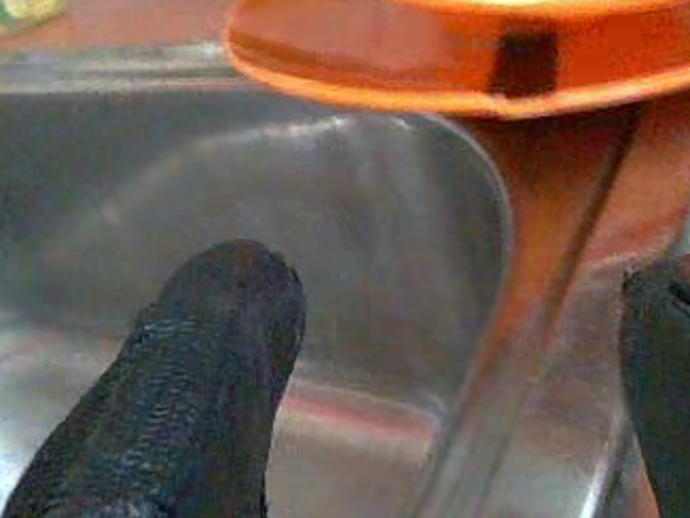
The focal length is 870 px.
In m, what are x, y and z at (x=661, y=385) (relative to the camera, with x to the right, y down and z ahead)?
(0.033, 0.013, 0.089)

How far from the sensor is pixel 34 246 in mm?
417

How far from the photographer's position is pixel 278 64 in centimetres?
23.2

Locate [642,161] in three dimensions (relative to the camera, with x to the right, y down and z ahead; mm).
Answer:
(68, -22, 193)

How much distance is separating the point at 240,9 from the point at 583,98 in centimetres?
13.7

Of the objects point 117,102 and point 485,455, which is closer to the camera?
point 485,455

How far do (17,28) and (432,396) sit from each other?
0.940 feet

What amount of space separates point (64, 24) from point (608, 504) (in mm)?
394

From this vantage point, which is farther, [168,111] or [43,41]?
[43,41]

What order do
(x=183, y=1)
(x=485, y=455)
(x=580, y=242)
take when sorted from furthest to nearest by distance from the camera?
(x=183, y=1), (x=580, y=242), (x=485, y=455)

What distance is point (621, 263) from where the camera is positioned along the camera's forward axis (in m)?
0.168

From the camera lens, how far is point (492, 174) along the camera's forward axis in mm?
211

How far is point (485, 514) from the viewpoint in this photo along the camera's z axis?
0.131 meters

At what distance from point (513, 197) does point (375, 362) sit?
0.160m

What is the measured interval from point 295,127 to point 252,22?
1.61 inches

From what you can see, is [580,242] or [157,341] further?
[580,242]

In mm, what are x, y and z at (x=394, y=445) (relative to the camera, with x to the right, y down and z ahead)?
(20, 75, 349)

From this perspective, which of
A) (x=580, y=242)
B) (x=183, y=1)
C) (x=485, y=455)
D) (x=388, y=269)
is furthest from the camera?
(x=183, y=1)

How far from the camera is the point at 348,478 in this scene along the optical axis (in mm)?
346

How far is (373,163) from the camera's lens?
0.274 meters

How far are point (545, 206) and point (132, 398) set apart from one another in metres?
0.140

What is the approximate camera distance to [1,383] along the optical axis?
440 millimetres

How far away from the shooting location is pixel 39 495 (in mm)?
65
